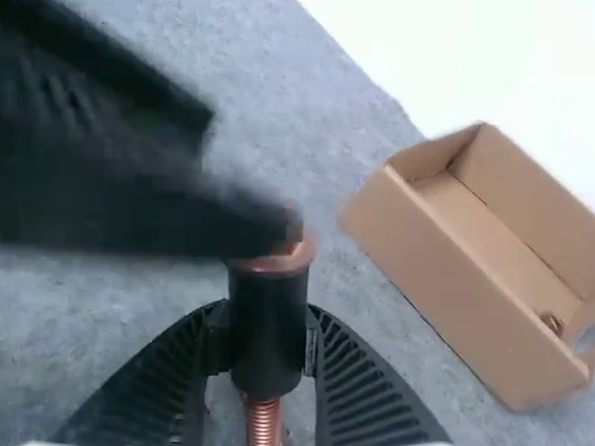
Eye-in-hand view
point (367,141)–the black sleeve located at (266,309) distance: 37.6 cm
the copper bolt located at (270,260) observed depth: 10.7 cm
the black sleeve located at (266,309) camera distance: 11.1 cm
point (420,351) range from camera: 33.2 cm
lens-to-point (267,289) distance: 10.8 cm
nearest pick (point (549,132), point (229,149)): Point (229,149)
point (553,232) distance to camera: 45.1 cm
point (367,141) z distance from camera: 46.6 cm
